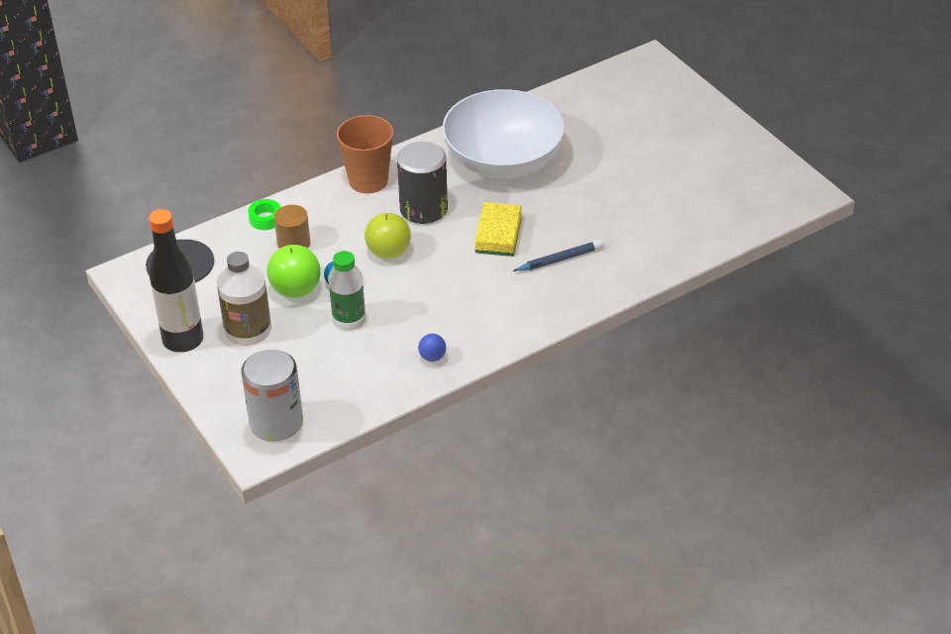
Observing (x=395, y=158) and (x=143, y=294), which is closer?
(x=143, y=294)

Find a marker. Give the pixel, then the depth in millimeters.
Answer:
[561, 256], 2606 millimeters

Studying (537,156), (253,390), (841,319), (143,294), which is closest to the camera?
(253,390)

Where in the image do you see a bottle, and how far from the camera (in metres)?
[244, 301], 2.437 metres

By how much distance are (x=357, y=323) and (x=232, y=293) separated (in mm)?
192

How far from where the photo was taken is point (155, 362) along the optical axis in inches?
97.52

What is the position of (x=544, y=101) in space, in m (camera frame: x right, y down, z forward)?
(0.110, -0.344, 2.790)

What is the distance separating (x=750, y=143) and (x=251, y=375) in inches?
37.97

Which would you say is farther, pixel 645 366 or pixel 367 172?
pixel 645 366

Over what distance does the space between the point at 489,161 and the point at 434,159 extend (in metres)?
0.182

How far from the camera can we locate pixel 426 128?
3968mm

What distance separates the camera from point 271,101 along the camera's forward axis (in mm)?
4047

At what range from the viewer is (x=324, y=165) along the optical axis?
3.877 meters

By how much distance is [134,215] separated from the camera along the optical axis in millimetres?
3766

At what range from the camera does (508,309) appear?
2.543 metres

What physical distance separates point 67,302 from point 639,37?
5.009 feet

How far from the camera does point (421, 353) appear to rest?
2.451 m

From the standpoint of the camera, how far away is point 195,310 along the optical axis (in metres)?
2.458

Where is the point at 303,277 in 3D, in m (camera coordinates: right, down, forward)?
(-0.248, -0.057, 2.521)
